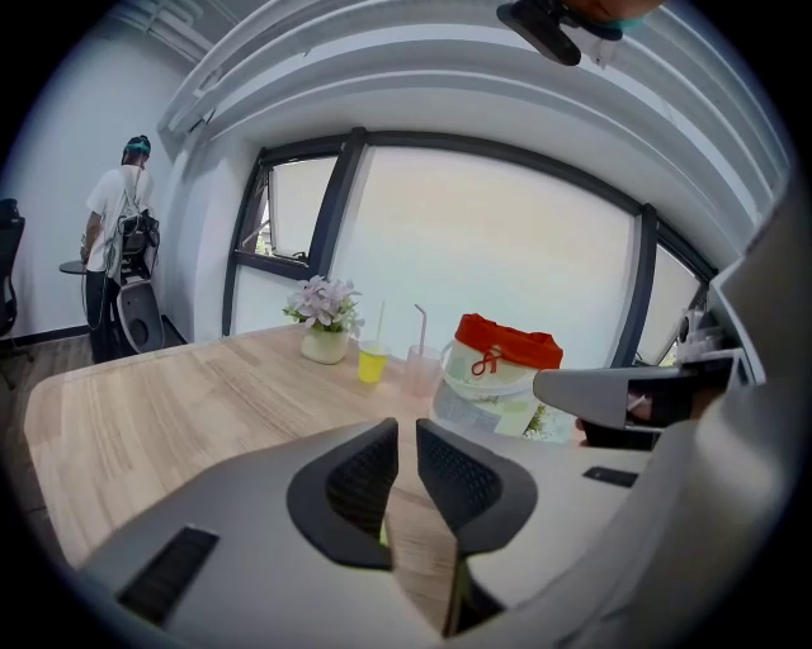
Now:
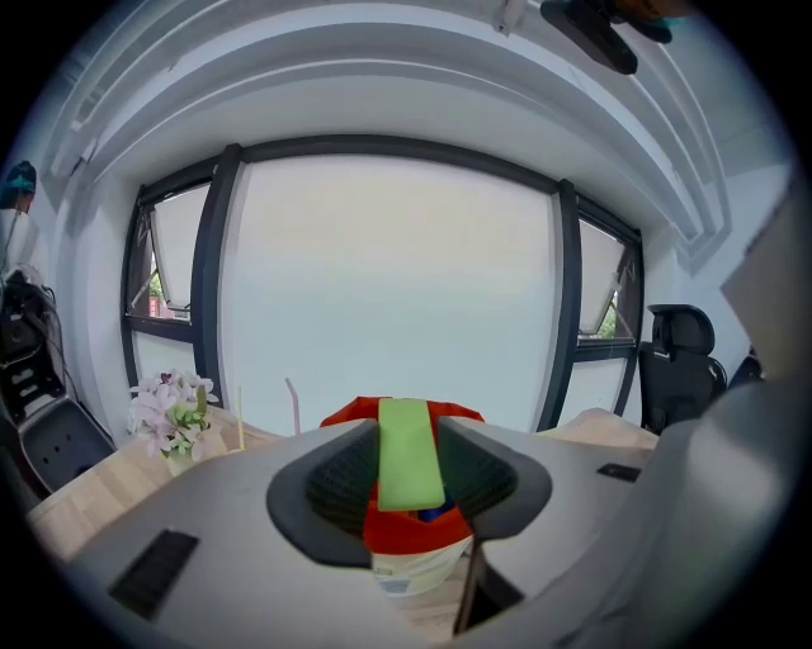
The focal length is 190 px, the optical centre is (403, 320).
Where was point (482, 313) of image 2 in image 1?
[554, 309]
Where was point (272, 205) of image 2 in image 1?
[392, 185]
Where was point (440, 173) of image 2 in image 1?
[538, 180]
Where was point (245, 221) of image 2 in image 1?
[367, 194]
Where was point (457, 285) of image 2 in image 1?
[537, 280]
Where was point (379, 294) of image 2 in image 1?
[472, 273]
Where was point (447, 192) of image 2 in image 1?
[541, 198]
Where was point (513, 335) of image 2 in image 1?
[576, 336]
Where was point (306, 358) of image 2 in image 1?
[399, 311]
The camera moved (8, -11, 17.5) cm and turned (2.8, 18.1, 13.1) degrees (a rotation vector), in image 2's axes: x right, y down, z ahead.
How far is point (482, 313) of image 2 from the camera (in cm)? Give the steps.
Match in image 1: (554, 309)
Lens distortion: too large to triangulate
Depth by eye ~ 77.2 cm
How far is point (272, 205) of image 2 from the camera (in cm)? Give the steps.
Match in image 1: (392, 185)
Lens distortion: too large to triangulate
Depth by eye ~ 65.0 cm
